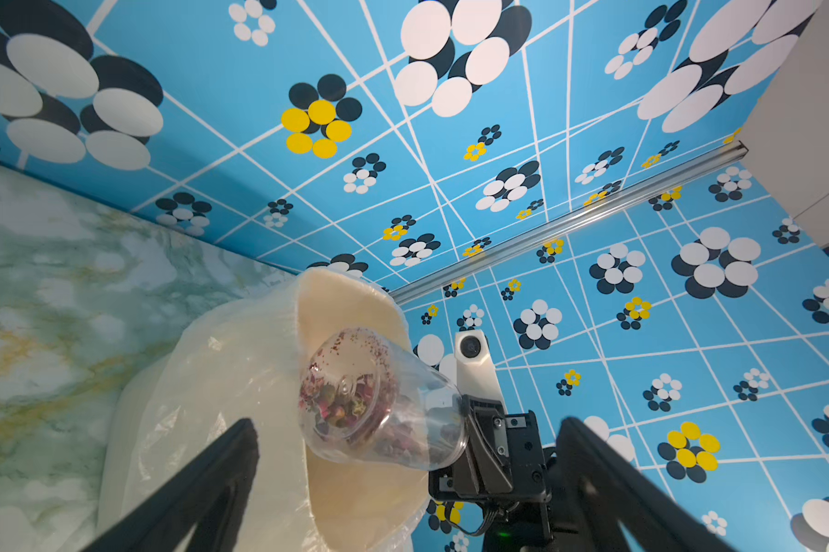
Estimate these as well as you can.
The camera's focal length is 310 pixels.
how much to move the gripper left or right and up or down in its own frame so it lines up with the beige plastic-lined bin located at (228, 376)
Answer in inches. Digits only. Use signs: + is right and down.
-4.7, 2.9

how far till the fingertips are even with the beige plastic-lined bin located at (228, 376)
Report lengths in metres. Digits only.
0.093

